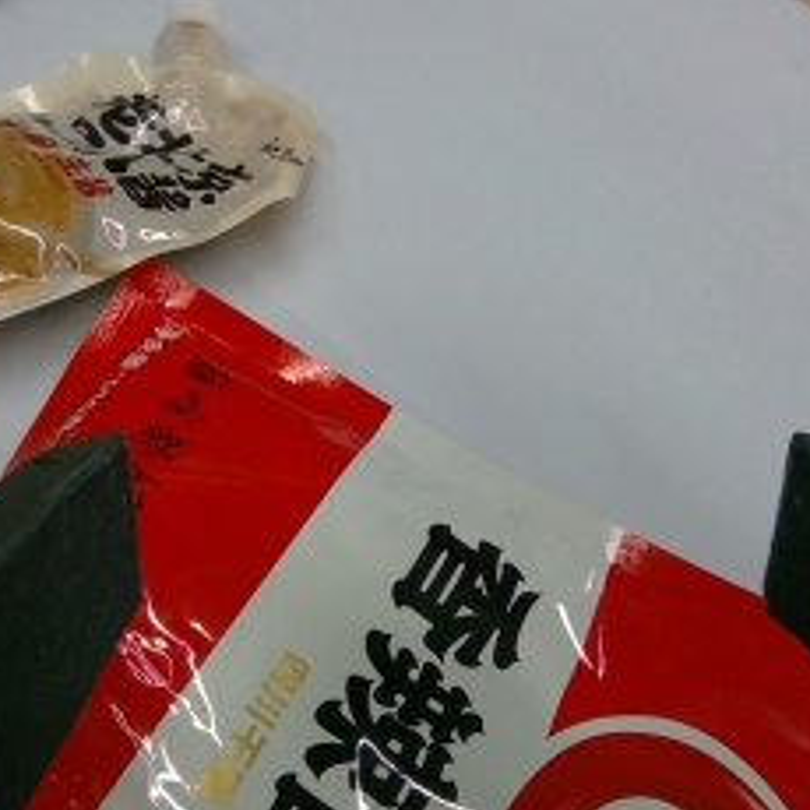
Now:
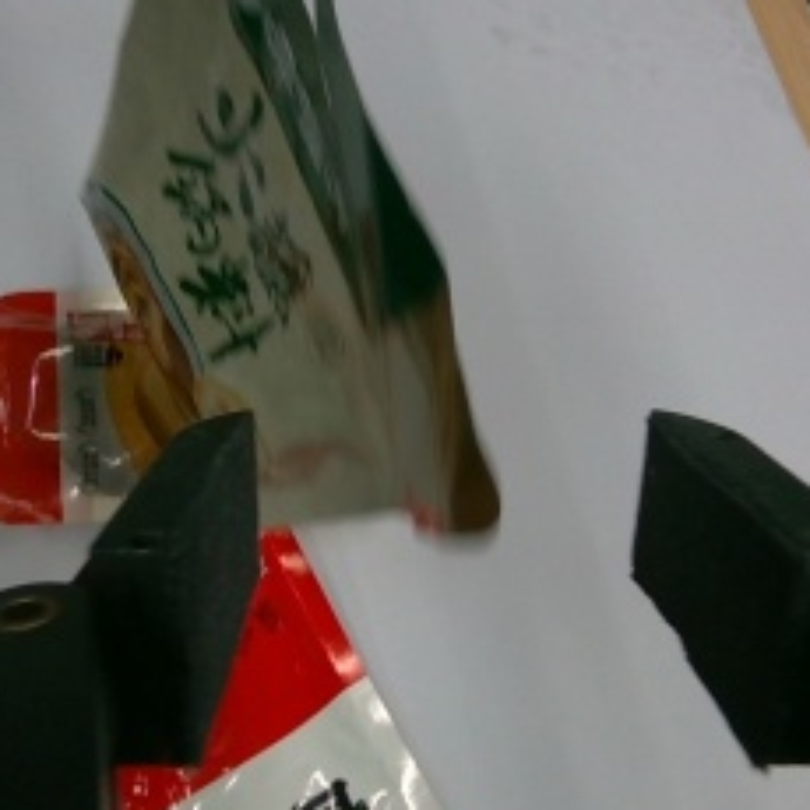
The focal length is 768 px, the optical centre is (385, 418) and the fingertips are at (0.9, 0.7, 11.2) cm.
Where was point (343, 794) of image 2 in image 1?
[453, 541]
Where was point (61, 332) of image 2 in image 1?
out of view
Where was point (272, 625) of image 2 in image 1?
[223, 381]
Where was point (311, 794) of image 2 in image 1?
[412, 556]
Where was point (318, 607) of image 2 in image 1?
[240, 331]
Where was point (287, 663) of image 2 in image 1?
[268, 416]
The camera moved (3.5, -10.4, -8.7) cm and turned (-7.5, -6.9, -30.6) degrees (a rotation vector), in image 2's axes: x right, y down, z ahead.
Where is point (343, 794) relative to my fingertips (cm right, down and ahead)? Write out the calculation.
Match in image 1: (453, 541)
Lens distortion: small
Corrected for the turn = (453, 541) rotated by (7.5, 6.9, 30.6) degrees = (495, 486)
Parallax in y = 486 - 794 = -308 px
Pixels from centre = 486 - 418 = 68 px
Depth = (focal length × move down - pixels from centre × move ahead) / parallax = (768 × (-10.4) - 68 × (-8.7)) / (-308) = (-7987.2 - (-591.6)) / (-308) = -7395.6 / (-308) = 24.0 cm
Right of the camera = (x - centre x) × depth / focal length = (343 - 385) × 24.0 / 768 = -1.3 cm
Down from the camera = (y - centre y) × depth / focal length = (794 - 418) × 24.0 / 768 = 11.8 cm
From the fingertips = (right, down, depth) - fingertips = (-1.3, 11.8, 24.0) - (0.9, 0.7, 11.2) = (-2.2, 11.1, 12.8) cm
Would closing now pinch that exact spot? no
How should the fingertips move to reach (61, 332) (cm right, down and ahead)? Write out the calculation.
Match in image 1: out of view, so can't triangulate
Estimated depth ≈ 25.0 cm
Right of the camera = (x - centre x) × depth / focal length = (61 - 385) × 25.0 / 768 = -10.5 cm
Down from the camera = (y - centre y) × depth / focal length = (332 - 418) × 25.0 / 768 = -2.8 cm
From the fingertips = (right, down, depth) - fingertips = (-10.5, -2.8, 25.0) - (0.9, 0.7, 11.2) = (-11.4, -3.5, 13.8) cm
Would closing now pinch that exact spot? no
